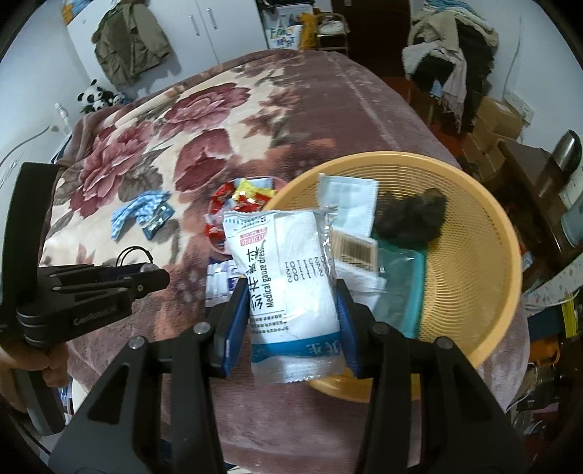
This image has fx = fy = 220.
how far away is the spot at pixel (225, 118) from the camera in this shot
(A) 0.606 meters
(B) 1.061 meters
A
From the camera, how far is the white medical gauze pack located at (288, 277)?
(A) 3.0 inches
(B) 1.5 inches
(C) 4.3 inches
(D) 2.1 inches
C
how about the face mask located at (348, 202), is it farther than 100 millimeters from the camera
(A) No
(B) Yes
B
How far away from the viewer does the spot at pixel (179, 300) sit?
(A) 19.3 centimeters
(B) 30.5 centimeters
B
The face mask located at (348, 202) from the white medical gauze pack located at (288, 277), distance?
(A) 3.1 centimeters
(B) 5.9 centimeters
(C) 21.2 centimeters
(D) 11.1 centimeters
C
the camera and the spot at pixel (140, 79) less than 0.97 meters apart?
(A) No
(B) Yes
A
